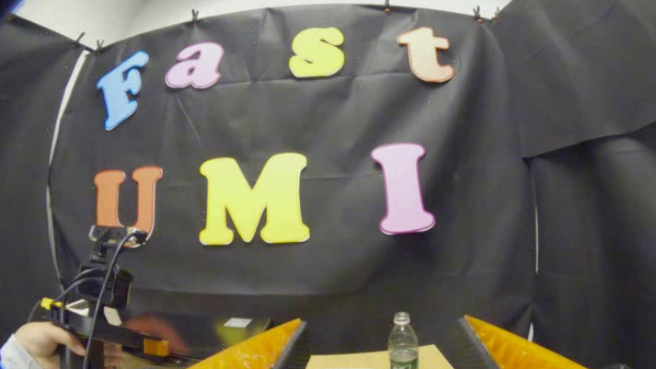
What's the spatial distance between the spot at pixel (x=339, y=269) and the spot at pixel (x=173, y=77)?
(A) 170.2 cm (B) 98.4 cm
B

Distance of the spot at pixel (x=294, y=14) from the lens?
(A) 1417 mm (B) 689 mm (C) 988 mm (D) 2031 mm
C

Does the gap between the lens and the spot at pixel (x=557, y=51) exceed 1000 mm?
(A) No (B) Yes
A

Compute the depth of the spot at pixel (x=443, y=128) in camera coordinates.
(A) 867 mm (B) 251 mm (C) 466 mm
A

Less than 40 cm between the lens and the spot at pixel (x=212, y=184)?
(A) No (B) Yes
A

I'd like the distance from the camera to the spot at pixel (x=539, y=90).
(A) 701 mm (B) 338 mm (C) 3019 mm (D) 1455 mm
A

